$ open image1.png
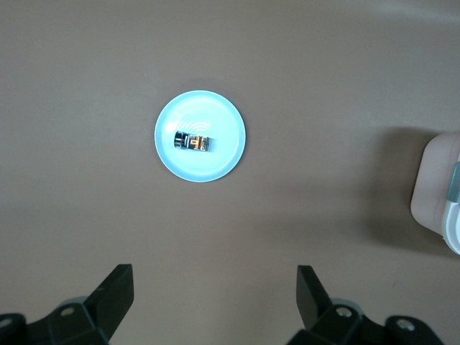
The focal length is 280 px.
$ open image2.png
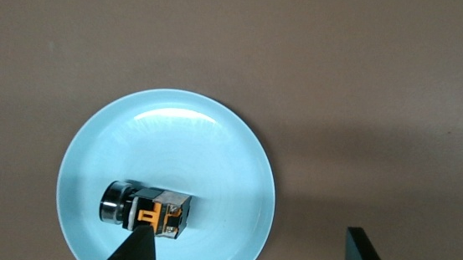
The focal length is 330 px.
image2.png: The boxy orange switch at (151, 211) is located 126 millimeters from the end effector's fingertips.
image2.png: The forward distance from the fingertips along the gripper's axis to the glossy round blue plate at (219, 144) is 126 millimeters.
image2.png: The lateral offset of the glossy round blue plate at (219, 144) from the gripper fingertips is 35 millimeters left.
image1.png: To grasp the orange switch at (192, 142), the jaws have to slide left.
